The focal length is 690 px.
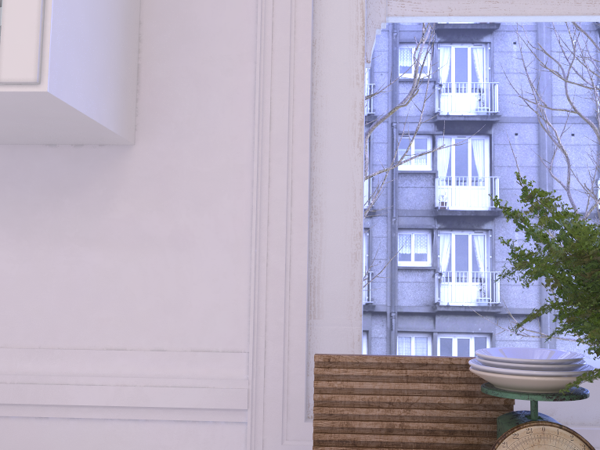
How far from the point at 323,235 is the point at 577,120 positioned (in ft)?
12.4

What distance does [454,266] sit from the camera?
15.2ft

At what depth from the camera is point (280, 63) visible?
1.40m

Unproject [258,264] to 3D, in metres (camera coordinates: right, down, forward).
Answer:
(-0.08, 0.08, 1.36)

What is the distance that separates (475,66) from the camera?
472 centimetres

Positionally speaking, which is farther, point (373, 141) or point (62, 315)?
point (373, 141)

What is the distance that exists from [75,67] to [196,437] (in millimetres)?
717

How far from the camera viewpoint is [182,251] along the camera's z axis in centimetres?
139

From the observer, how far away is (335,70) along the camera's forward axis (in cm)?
143

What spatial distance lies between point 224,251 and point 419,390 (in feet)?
1.71

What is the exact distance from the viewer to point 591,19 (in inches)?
59.3

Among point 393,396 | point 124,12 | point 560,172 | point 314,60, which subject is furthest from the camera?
point 560,172

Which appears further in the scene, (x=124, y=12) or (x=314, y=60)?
(x=314, y=60)

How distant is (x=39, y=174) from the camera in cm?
143

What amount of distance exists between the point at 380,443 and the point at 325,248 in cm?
47

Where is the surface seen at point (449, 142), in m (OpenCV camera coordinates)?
(1.02, -0.56, 4.69)

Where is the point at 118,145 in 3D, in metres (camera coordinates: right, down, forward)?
(-0.37, -0.16, 1.42)

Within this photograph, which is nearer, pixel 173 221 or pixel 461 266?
pixel 173 221

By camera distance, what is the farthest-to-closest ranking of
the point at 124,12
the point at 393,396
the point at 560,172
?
the point at 560,172 → the point at 124,12 → the point at 393,396

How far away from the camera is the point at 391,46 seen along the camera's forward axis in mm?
4790

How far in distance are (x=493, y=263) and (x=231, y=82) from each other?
354 centimetres

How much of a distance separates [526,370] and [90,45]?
0.87 metres

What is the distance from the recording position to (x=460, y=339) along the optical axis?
457 cm
